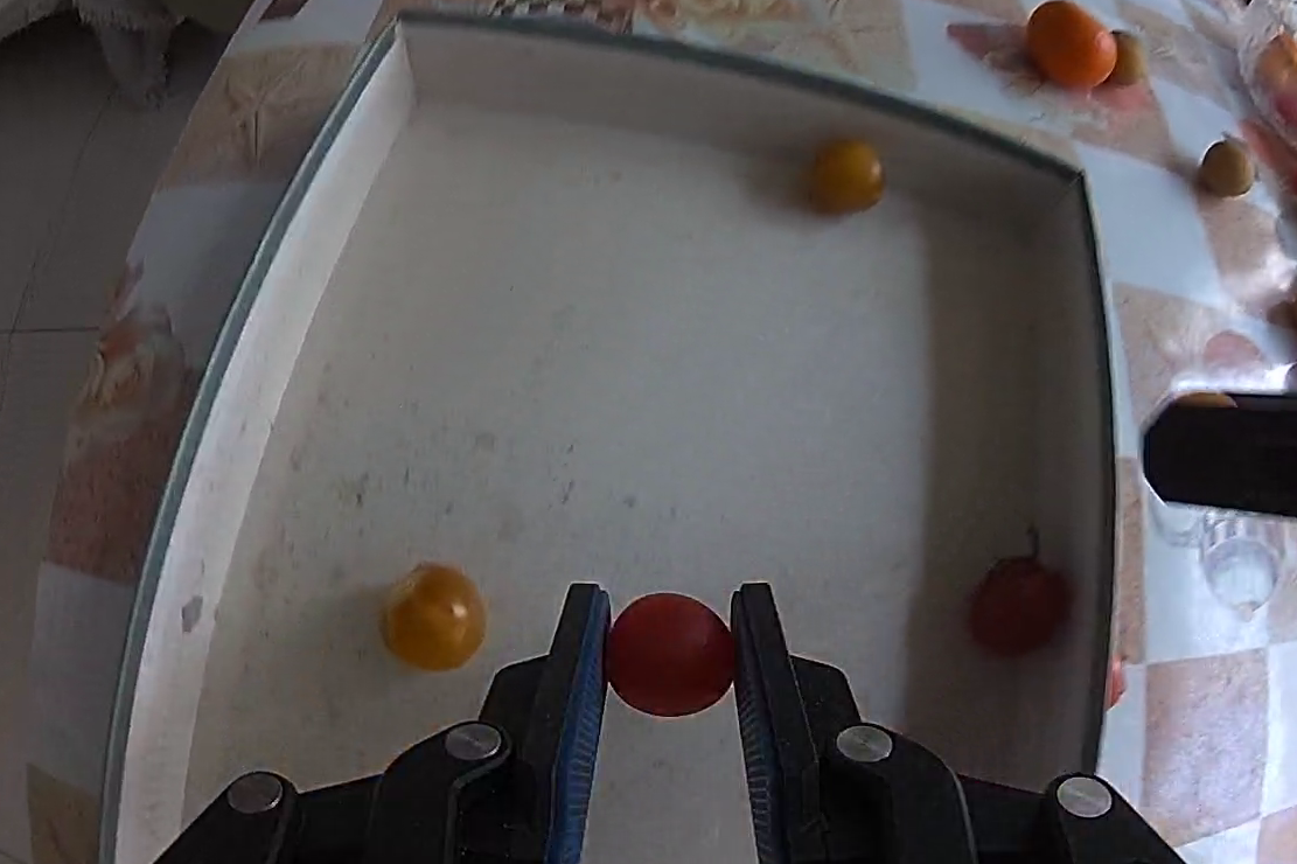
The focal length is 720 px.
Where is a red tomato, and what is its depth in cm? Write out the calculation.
Location: (667, 647)
Edges: (670, 593), (670, 716)
Size in pixels = 716 - 593 = 123 px
True size ≈ 2.0 cm
Distance from the camera = focal length · true size / size in pixels = 720 · 2.0 / 123 = 11.7 cm
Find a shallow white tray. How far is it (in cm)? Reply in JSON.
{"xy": [550, 332], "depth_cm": 17.9}
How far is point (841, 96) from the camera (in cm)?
18.1
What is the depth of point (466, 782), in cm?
7.0
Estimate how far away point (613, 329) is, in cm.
18.1
